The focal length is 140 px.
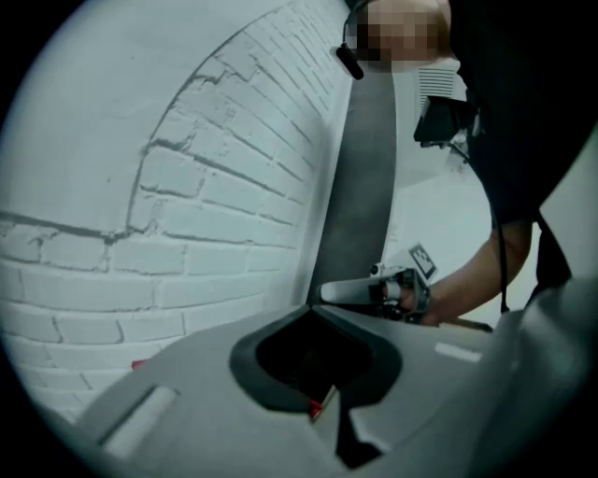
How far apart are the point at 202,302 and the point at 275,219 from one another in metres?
0.250

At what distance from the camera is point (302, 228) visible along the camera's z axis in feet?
1.485

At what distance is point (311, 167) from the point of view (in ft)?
1.373

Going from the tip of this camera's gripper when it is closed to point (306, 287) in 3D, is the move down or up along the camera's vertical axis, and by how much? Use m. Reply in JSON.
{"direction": "down", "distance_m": 0.128}

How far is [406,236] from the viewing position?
2279 millimetres

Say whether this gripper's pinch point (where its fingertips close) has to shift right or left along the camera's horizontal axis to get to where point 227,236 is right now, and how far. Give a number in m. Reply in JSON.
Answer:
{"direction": "left", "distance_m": 0.154}

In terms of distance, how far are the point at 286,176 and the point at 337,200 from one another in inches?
8.23

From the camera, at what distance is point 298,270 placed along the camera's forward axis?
47.6cm

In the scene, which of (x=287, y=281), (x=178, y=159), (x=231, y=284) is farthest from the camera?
(x=287, y=281)

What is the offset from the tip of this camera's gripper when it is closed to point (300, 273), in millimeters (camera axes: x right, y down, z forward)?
(-13, 71, 369)

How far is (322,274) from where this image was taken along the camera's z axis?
0.472 metres

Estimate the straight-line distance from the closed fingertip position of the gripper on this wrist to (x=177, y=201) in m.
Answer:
0.235

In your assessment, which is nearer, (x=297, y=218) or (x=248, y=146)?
(x=248, y=146)

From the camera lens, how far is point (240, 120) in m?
0.212

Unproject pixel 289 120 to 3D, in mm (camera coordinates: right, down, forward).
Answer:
(-32, -301, 302)

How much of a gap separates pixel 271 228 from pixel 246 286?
157mm

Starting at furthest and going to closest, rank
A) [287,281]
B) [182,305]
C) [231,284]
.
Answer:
1. [287,281]
2. [231,284]
3. [182,305]

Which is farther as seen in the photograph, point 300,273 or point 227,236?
point 300,273

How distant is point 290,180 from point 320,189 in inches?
5.48

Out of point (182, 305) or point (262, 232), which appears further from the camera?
point (262, 232)

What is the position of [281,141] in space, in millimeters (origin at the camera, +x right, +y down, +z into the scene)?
(-49, -236, 306)

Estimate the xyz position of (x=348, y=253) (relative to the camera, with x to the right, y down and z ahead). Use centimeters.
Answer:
(14.9, 5.2, 43.8)

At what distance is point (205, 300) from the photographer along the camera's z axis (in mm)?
238

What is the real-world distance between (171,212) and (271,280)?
0.295 m

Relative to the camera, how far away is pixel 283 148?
317mm

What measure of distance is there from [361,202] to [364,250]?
157mm

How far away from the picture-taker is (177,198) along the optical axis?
0.171 metres
